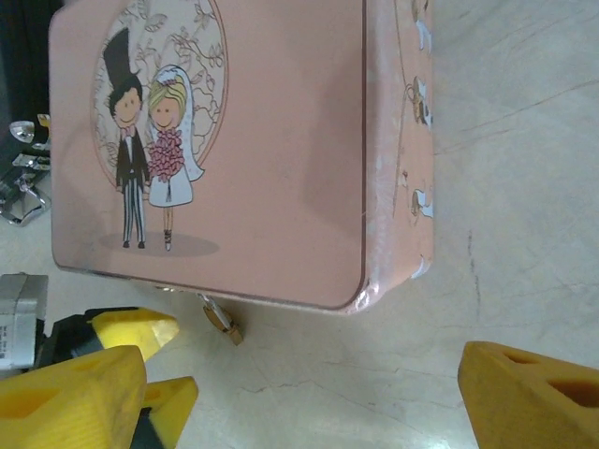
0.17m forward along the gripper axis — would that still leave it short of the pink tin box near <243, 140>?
No
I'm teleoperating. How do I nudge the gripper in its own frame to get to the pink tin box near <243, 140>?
Left: 0.9in; up: 1.4in; forward: 3.4in
